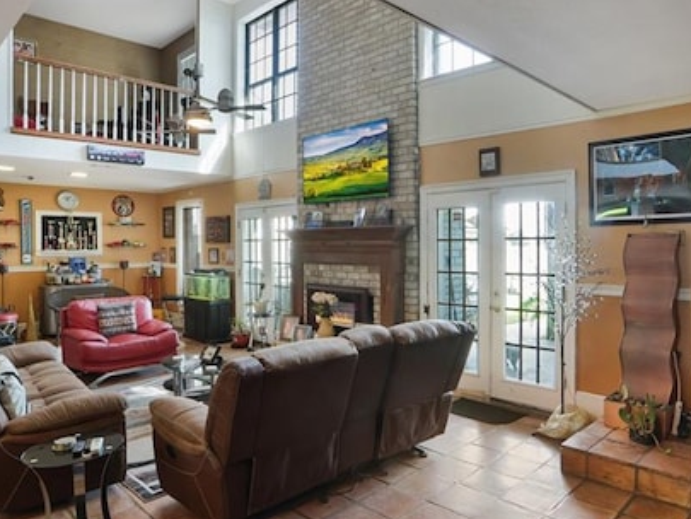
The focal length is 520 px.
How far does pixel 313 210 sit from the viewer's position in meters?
6.65

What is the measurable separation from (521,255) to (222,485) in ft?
10.6

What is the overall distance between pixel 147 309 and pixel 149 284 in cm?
357

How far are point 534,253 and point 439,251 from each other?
1036mm

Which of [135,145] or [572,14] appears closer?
[572,14]

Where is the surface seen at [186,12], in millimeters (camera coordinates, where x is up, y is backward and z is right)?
(4044, -8528, -2584)

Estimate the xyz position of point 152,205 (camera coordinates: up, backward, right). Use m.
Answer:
(1.02, -9.97, -3.64)

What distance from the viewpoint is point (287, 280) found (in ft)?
24.2

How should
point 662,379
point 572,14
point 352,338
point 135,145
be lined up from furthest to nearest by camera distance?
point 135,145
point 662,379
point 352,338
point 572,14

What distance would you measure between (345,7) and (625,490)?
5655mm

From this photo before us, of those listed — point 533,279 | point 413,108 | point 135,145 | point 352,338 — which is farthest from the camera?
point 135,145

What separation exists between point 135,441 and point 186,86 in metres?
6.68

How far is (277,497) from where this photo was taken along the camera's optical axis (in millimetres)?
2791

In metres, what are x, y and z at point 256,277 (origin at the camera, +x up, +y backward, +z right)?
(-0.27, -7.82, -1.32)

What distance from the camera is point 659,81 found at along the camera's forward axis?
331cm

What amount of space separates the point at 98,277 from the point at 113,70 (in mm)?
3744

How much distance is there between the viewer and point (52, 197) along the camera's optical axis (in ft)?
29.3

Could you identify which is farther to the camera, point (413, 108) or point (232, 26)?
point (232, 26)

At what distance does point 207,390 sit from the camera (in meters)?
4.73

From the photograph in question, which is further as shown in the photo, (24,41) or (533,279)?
(24,41)

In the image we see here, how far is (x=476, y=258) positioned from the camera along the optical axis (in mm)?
4947

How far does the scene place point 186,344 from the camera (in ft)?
25.6

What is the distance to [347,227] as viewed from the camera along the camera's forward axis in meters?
5.94
